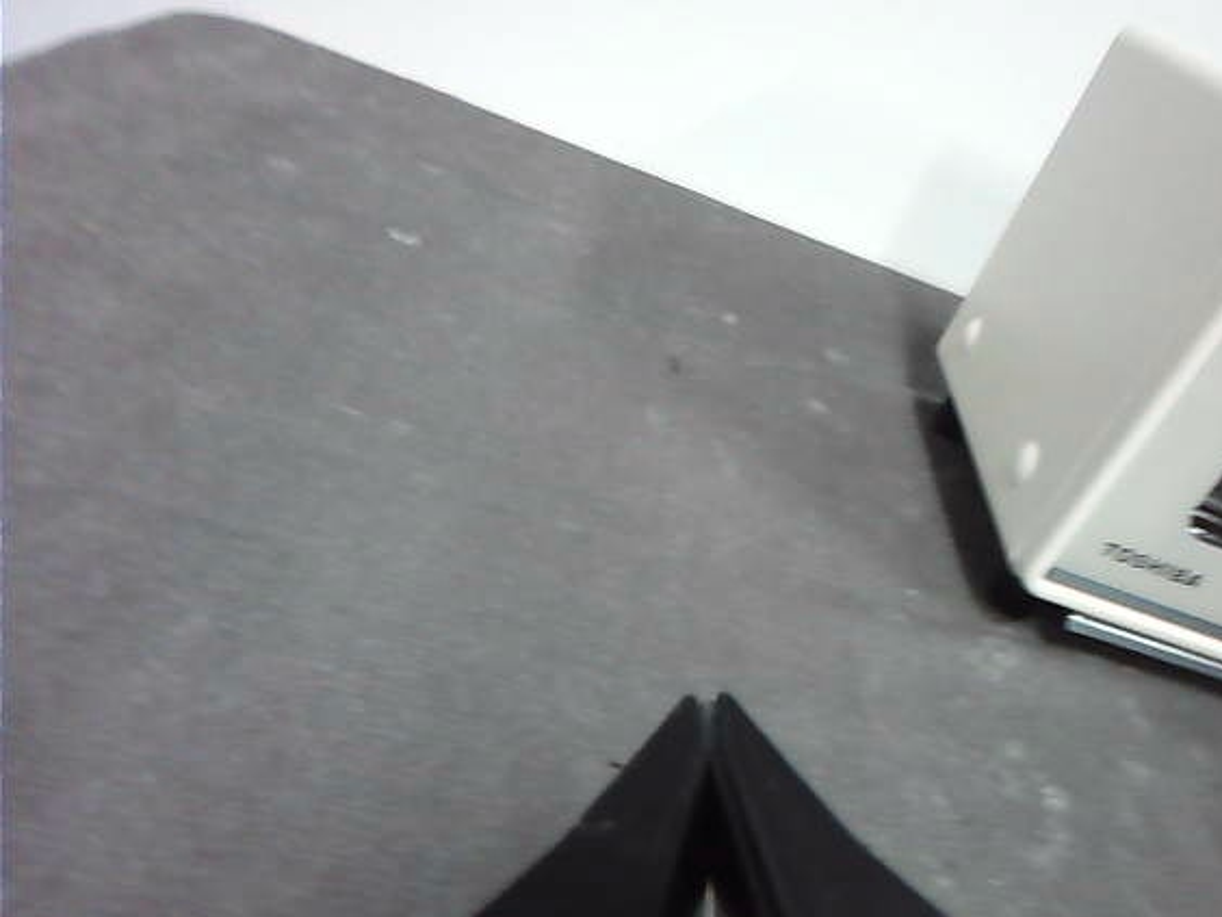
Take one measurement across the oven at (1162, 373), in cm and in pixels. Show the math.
Actual size: about 24.7 cm
Endpoints: (1162, 48), (1162, 660)
Size in pixels = 660 - 48 = 612 px
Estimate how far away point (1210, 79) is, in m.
0.362
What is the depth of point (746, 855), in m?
0.083
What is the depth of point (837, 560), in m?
0.392
